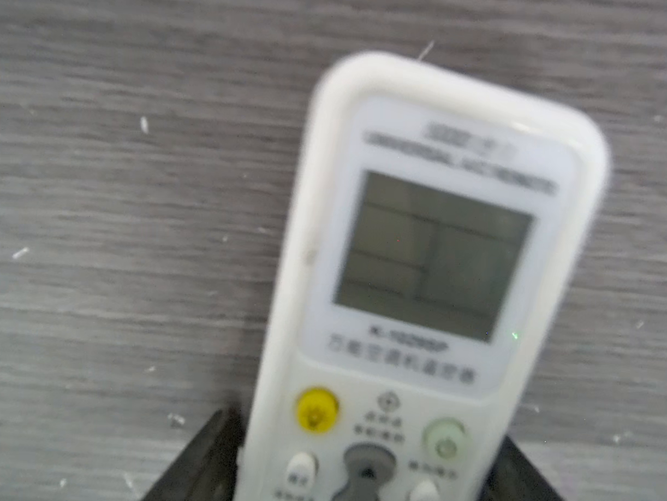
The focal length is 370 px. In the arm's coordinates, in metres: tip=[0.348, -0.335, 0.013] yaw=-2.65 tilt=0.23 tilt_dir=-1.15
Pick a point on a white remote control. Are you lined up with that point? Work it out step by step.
White remote control: at (447, 190)
Spot straight below the gripper: (342, 434)
Error right in the picture: about 0.017 m
Error up in the picture: about 0.062 m
Picture right, in the arm's axes = (cos(yaw), sin(yaw)) = (cos(-2.65), sin(-2.65)) = (-0.882, -0.472)
Picture up, in the arm's axes = (-sin(yaw), cos(yaw)) = (0.472, -0.882)
Move = error right * picture right + error up * picture up = 0.017 * (-0.882, -0.472) + 0.062 * (0.472, -0.882) = (0.014, -0.063) m
New position = tip + move = (0.348, -0.335) + (0.014, -0.063) = (0.362, -0.398) m
Distance to move = sqrt(0.014^2 + (-0.063)^2) = 0.065 m
Lined up (within 0.02 m)? 0.065 >= 0.02, so no
